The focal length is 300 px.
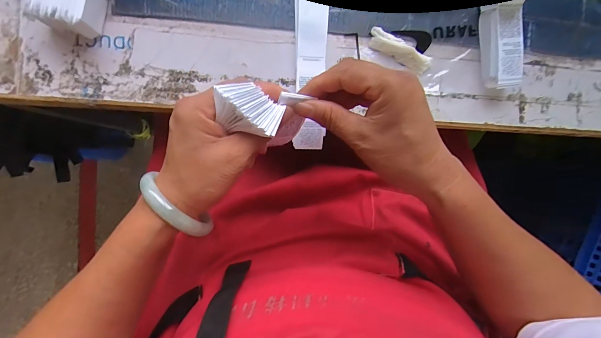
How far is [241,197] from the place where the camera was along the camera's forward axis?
1.129ft

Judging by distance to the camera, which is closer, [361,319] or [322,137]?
[361,319]

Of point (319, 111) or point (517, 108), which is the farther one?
point (517, 108)

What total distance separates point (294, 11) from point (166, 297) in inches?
13.41

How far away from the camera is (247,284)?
279 mm

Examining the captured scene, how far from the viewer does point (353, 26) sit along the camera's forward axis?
0.330 meters

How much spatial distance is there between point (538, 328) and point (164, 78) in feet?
1.335

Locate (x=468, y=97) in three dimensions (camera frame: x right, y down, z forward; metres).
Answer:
(0.197, -0.084, 0.352)

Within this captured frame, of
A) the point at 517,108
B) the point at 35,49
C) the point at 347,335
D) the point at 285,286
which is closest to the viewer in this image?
the point at 347,335

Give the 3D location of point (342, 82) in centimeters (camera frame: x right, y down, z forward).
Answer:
(3.1, -6.4, 22.4)

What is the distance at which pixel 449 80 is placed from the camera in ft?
1.142

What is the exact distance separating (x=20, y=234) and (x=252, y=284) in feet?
3.668

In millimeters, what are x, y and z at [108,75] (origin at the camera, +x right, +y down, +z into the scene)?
(-193, -95, 302)

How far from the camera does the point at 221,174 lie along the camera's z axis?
0.224m

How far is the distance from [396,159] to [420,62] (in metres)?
0.172

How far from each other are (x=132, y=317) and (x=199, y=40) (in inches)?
10.63

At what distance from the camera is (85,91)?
0.985 ft

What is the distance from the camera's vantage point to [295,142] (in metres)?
0.331

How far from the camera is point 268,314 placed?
0.797 ft

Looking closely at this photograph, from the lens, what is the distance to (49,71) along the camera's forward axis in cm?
29.6

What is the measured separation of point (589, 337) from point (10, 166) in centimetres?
98.4

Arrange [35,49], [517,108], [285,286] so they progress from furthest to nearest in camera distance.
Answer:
1. [517,108]
2. [35,49]
3. [285,286]
